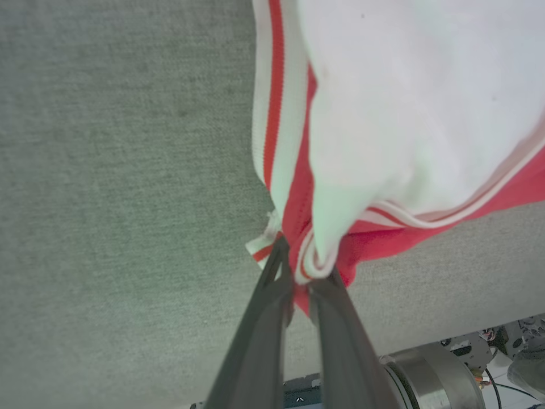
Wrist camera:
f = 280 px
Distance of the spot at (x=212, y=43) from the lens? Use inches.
about 4.1 in

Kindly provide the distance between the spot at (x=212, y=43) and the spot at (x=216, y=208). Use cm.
about 6.6 cm

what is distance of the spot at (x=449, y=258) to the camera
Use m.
about 0.149 m

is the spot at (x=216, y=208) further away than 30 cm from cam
no

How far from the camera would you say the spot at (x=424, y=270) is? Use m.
about 0.150 m

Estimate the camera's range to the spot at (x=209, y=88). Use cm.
about 10.9 cm

